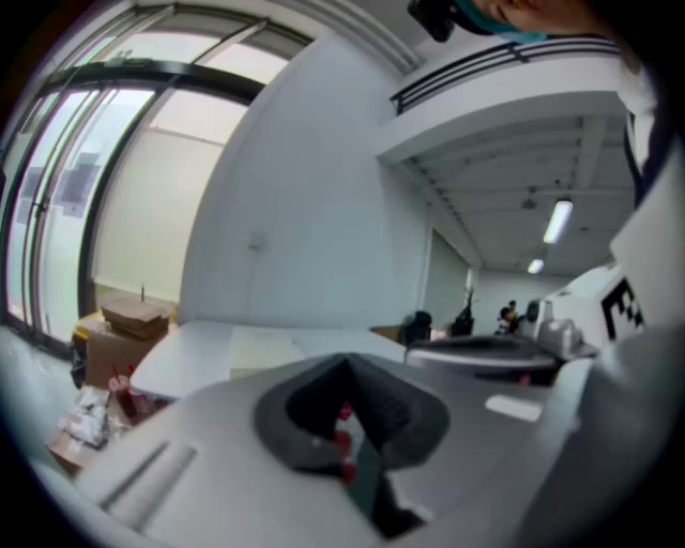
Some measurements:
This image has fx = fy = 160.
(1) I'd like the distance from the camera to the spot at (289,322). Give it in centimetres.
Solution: Around 101.1cm
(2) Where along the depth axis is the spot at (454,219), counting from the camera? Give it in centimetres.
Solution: Around 242.3cm
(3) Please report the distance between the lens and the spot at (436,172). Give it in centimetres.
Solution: Around 169.4cm
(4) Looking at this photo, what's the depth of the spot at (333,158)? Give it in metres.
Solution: Around 1.115m
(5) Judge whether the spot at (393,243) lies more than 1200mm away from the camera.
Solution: Yes
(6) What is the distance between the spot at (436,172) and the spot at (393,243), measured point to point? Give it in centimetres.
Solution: Around 119.2cm
